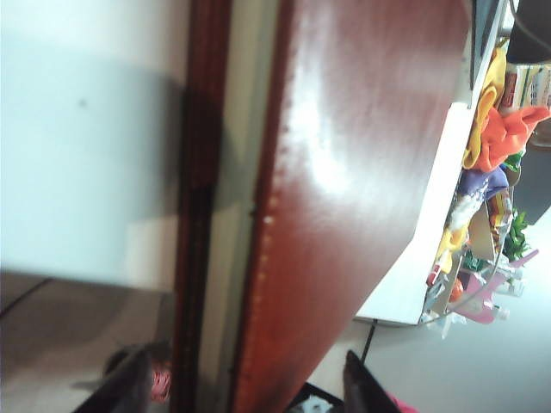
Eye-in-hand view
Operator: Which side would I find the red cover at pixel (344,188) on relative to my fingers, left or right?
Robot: right
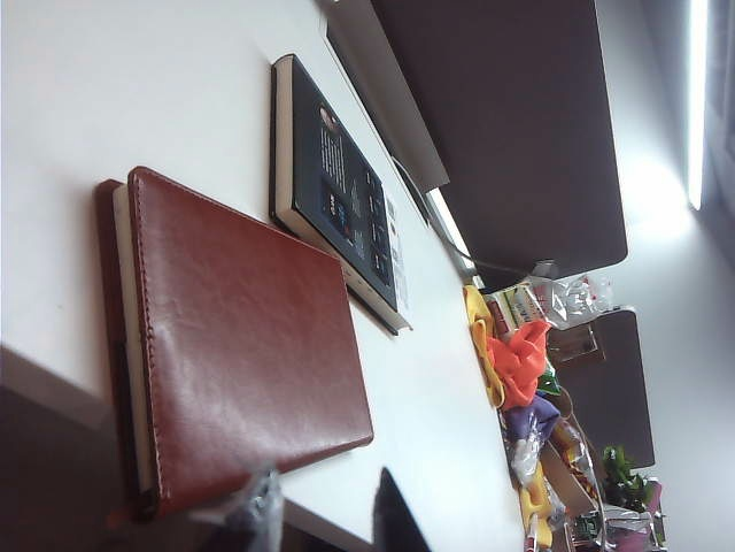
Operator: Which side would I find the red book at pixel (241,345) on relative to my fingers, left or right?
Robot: left
